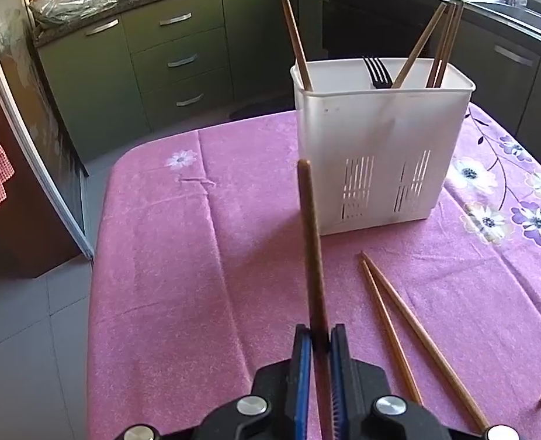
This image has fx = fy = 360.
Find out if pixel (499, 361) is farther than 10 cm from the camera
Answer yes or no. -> Yes.
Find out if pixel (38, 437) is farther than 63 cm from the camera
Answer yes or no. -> Yes.
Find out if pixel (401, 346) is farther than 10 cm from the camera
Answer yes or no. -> Yes.
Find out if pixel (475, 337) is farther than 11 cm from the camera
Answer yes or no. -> Yes.
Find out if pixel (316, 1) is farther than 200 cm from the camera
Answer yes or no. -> No.
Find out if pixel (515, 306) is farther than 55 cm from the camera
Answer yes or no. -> No.
